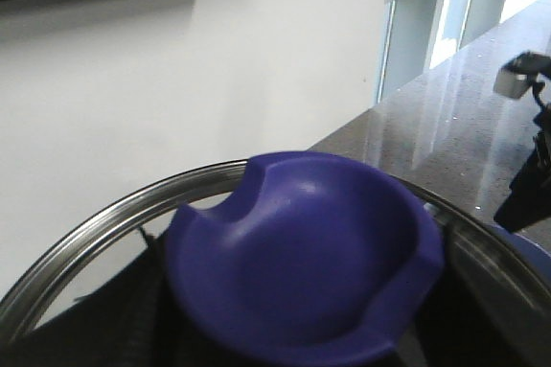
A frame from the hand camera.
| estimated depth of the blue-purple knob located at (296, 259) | 11 cm |
